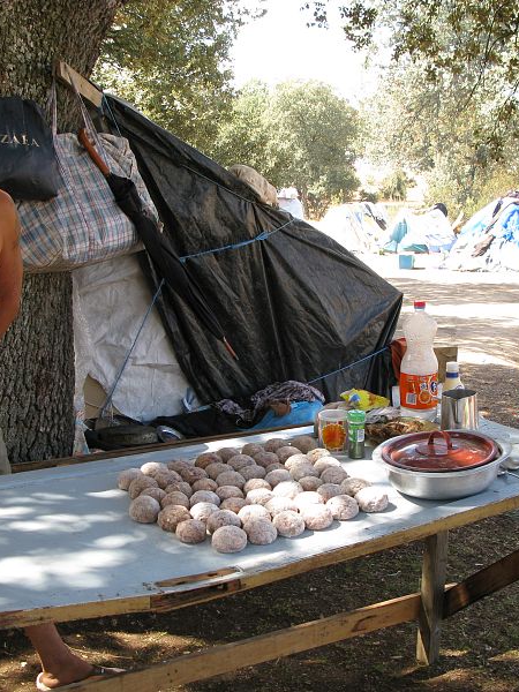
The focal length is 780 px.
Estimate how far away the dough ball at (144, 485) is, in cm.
242.2
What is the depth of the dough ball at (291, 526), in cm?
216.0
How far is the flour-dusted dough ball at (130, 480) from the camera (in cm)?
252.1
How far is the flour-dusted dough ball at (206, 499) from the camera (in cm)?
233.6
